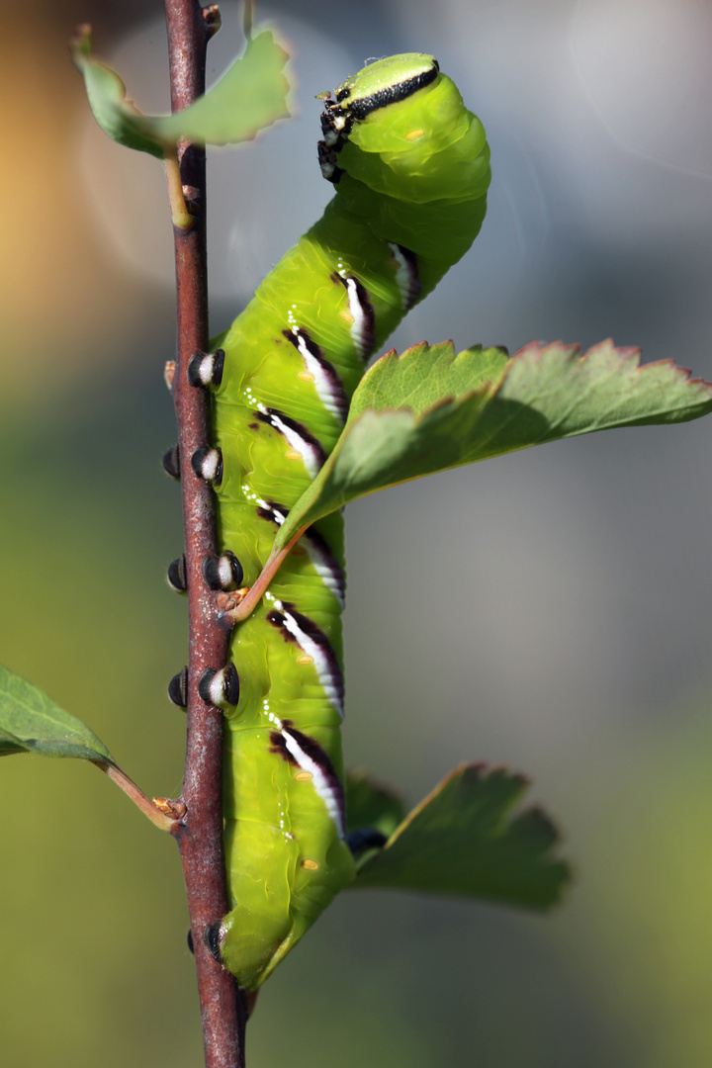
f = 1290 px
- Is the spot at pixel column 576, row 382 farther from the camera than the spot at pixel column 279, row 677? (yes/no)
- No
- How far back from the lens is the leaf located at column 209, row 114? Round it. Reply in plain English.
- It's roughly 9cm from the lens.
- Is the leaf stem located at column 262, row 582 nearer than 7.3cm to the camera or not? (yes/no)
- No
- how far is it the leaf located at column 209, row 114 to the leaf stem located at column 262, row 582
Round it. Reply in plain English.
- Roughly 4cm in a straight line.
